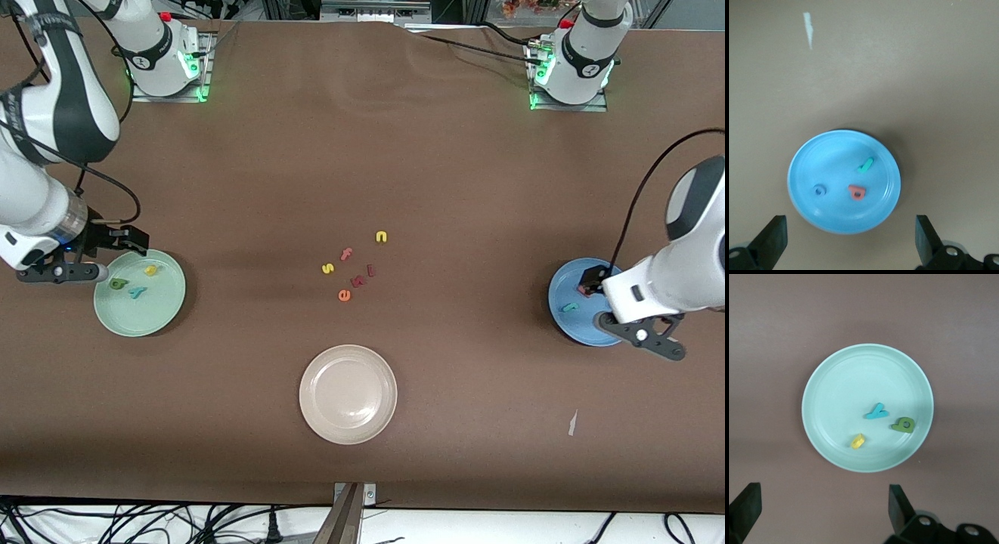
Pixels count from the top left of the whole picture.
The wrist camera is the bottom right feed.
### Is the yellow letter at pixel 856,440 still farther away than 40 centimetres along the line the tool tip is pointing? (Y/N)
N

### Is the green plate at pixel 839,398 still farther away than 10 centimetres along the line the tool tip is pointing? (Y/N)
Y

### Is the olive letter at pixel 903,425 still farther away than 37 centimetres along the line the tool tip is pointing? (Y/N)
N

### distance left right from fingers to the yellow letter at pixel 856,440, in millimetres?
Right by 38 millimetres

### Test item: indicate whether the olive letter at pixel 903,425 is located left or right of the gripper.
Right

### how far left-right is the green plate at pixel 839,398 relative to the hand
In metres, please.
Right by 0.011 metres

